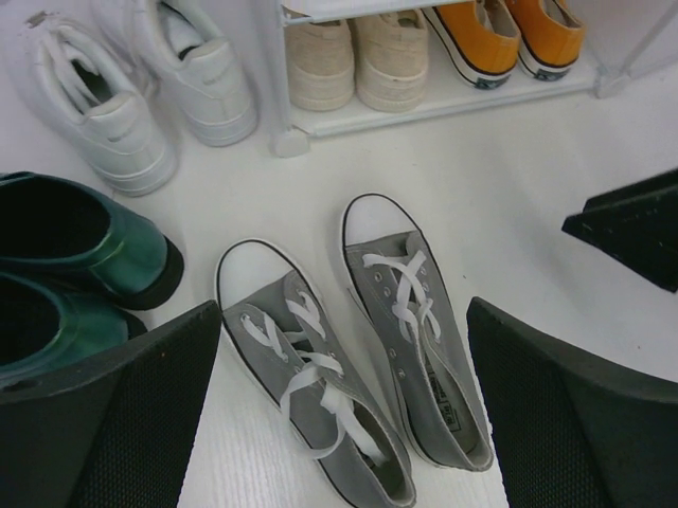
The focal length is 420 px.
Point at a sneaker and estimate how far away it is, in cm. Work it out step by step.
Position in the image: (167, 34)
Edge pixels: (159, 76), (216, 26)
Span in pixels = sqrt((216 - 159)^2 + (76 - 26)^2) = 76 px
Real span: about 7.6 cm
Distance = focal length * real span / span in pixels = 420 * 7.6 / 76 = 42.0 cm
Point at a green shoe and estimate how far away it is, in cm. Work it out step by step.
Position in the image: (67, 233)
Edge pixels: (72, 284), (101, 194)
Span in pixels = sqrt((101 - 72)^2 + (284 - 194)^2) = 95 px
Real span: about 7.1 cm
Distance = focal length * real span / span in pixels = 420 * 7.1 / 95 = 31.4 cm
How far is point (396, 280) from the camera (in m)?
0.331
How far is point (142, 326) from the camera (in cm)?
36.5
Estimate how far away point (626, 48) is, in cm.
47.4
